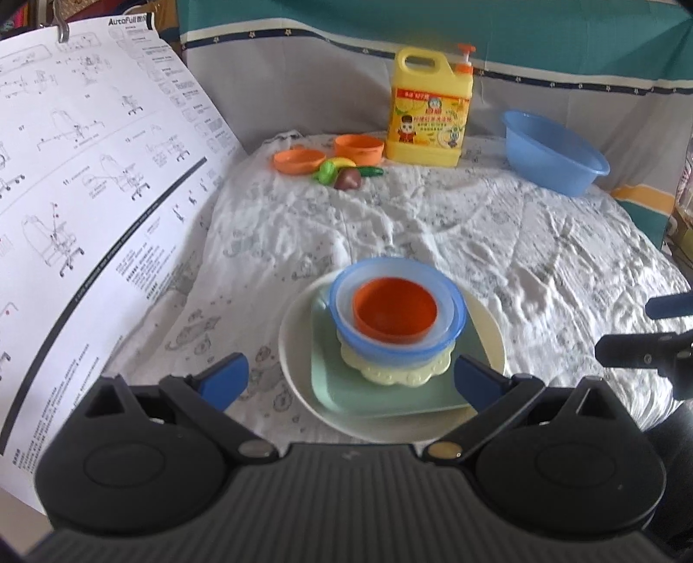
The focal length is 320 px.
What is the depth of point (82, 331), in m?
0.235
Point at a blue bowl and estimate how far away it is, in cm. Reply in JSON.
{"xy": [552, 157], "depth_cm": 49.2}
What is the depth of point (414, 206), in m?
0.461
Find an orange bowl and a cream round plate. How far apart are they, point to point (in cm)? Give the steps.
Orange bowl: pixel (393, 309), depth: about 26.3 cm
Cream round plate: pixel (427, 427), depth: about 20.7 cm
Difference in the image plane: about 8.2 cm
Depth difference = 26.3 - 20.7 = 5.6 cm
Straight-line distance = sqrt(difference in the image plane^2 + depth difference^2) = sqrt(8.2^2 + 5.6^2) = 9.9 cm
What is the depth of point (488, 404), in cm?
10.8
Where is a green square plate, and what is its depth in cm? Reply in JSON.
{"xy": [340, 386], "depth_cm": 23.6}
